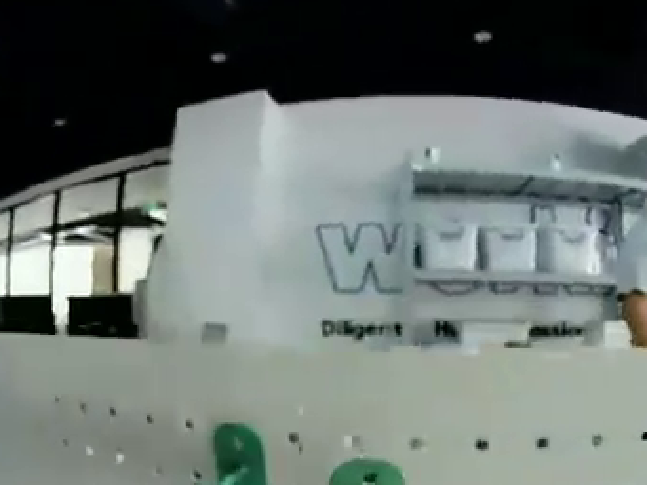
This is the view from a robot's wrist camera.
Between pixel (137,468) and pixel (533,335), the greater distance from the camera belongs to pixel (533,335).
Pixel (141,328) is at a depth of 251 cm.
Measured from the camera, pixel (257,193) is 266 cm away.
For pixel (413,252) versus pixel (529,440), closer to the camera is pixel (529,440).
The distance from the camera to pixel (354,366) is 15 cm.
